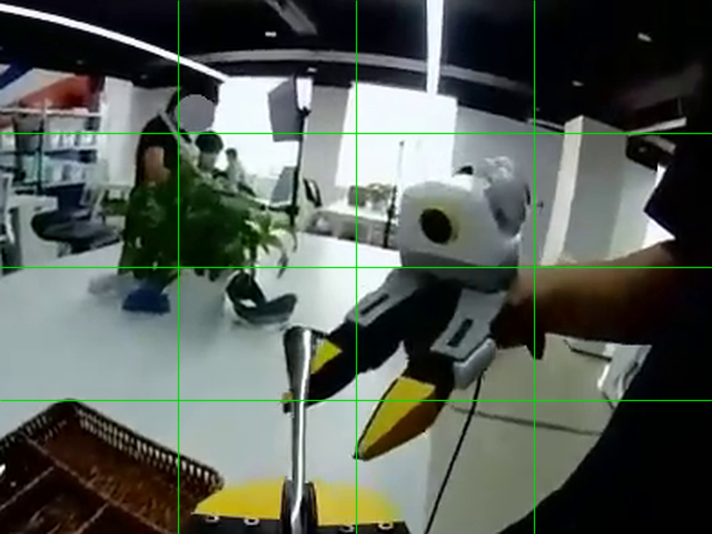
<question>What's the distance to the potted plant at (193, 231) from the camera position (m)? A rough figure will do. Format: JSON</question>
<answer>{"value_m": 0.7}</answer>
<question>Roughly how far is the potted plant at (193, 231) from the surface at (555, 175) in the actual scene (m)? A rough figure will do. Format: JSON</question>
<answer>{"value_m": 5.0}</answer>
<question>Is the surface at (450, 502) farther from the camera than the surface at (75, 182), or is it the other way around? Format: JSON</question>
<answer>{"value": "surface at (75, 182)"}</answer>
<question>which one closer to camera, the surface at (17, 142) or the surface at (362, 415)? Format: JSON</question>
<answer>{"value": "surface at (362, 415)"}</answer>
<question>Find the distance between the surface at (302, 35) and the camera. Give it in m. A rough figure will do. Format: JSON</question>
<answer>{"value_m": 4.0}</answer>
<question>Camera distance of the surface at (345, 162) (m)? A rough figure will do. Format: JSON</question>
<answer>{"value_m": 5.1}</answer>
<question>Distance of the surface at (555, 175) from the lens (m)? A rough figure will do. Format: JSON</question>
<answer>{"value_m": 4.5}</answer>
